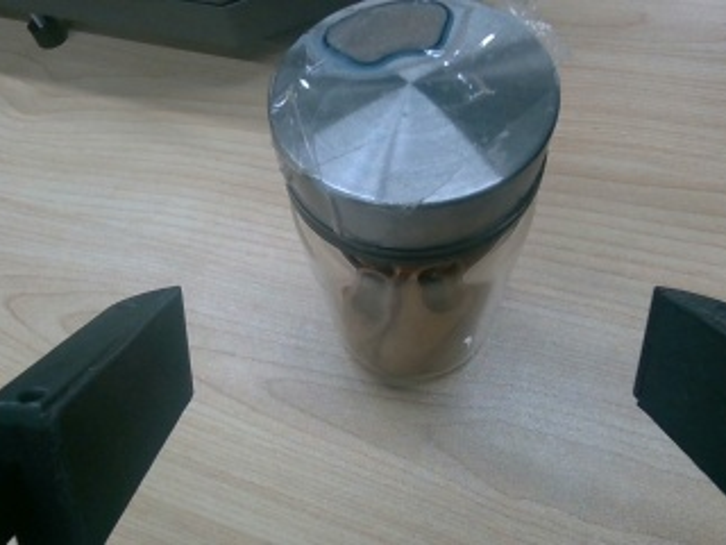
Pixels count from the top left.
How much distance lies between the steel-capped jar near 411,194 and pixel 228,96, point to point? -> 7.2 inches
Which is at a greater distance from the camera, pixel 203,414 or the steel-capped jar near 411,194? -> pixel 203,414
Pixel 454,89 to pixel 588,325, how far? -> 4.4 inches
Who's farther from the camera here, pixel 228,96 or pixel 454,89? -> pixel 228,96
